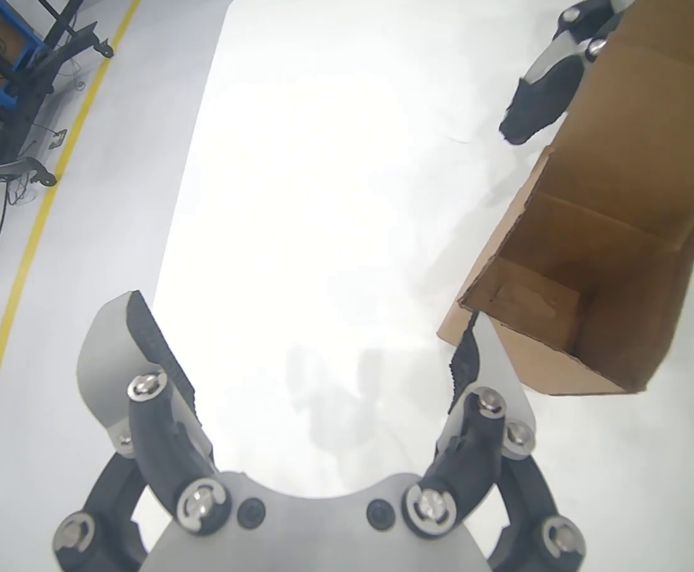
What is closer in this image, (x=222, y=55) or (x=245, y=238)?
(x=245, y=238)

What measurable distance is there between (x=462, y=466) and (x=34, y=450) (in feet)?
5.182

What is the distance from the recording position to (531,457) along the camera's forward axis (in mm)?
80

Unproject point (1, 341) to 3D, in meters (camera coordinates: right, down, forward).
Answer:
(-1.565, 0.246, 1.136)

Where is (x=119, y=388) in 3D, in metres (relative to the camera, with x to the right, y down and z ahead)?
(-0.060, 0.027, 0.072)

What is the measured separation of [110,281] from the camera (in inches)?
43.59

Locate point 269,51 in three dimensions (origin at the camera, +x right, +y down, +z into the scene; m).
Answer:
(-0.100, -0.305, 0.387)

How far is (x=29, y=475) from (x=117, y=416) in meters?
1.535

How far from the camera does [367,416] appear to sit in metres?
0.219

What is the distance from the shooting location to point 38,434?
94.6 centimetres

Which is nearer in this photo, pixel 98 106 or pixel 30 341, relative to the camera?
pixel 30 341

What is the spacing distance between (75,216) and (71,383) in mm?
798

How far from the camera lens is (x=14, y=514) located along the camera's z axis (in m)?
0.854

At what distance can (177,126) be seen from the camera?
132.8 centimetres

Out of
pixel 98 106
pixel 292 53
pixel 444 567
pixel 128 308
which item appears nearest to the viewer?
pixel 444 567

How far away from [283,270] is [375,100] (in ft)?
0.689

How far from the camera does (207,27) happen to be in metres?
1.574

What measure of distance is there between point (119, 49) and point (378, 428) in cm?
265.1

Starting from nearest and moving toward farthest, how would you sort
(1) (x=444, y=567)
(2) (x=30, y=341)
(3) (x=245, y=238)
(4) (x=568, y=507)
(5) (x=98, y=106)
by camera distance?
(1) (x=444, y=567)
(4) (x=568, y=507)
(3) (x=245, y=238)
(2) (x=30, y=341)
(5) (x=98, y=106)

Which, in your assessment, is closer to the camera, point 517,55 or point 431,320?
point 431,320

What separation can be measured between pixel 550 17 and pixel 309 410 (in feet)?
1.552

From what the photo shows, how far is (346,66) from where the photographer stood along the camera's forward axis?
0.353 metres

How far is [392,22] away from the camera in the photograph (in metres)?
0.366
